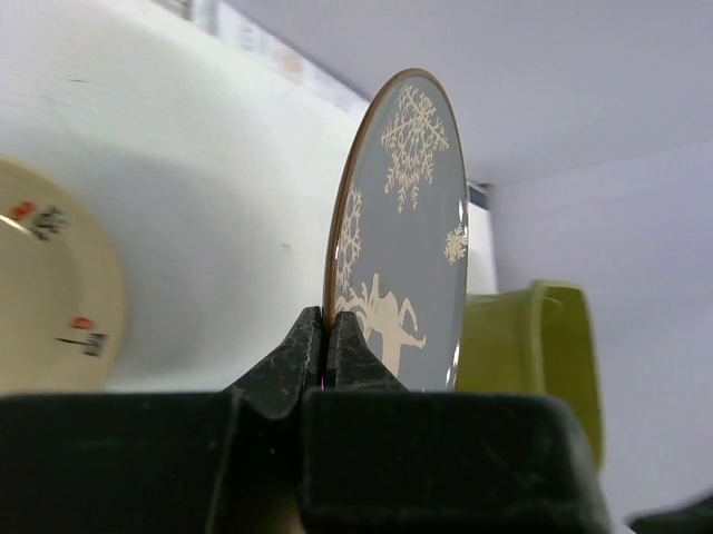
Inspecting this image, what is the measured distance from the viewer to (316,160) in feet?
1.511

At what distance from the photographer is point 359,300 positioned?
168mm

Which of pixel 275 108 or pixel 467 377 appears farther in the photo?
pixel 467 377

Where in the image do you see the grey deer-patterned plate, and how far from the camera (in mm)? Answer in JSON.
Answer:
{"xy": [407, 221], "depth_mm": 211}

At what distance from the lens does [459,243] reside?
28.3 centimetres

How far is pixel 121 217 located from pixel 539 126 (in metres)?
0.612

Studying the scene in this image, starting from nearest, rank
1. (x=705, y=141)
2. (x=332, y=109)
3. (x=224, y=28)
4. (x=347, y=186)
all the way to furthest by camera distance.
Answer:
1. (x=347, y=186)
2. (x=224, y=28)
3. (x=332, y=109)
4. (x=705, y=141)

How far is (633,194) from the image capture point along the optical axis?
0.792 metres

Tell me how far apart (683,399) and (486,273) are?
1.282 ft

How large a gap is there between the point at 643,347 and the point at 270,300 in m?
0.721

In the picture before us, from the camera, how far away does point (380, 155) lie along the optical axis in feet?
0.578

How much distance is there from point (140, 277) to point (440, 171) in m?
0.202

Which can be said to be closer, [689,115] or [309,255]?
[309,255]

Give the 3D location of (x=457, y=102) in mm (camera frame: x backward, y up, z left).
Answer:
(-587, 227, -147)

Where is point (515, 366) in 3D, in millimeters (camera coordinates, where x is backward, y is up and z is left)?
(-421, -92, -162)

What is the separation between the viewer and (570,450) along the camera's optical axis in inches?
1.25

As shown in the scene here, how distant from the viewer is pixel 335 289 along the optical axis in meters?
0.142

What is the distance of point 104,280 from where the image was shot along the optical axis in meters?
0.265
